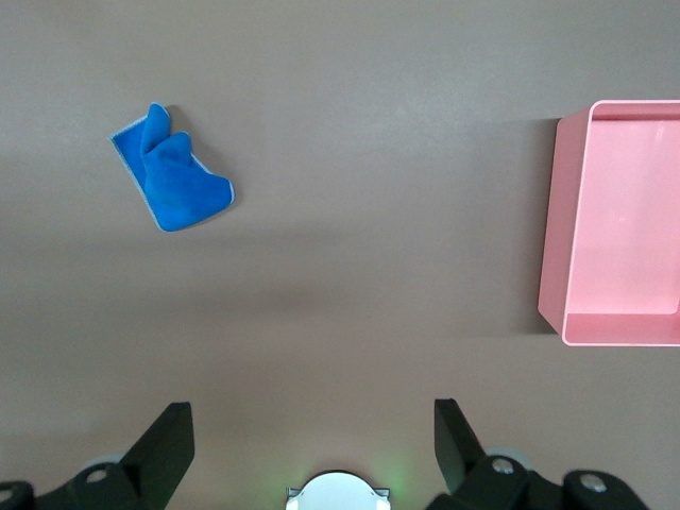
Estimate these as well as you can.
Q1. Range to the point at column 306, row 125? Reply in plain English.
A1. It's 24.0 inches away.

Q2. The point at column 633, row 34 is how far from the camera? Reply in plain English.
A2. 22.3 inches or so.

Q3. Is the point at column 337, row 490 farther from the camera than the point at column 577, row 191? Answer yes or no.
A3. Yes.

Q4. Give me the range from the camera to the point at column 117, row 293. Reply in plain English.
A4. Depth: 26.8 inches.

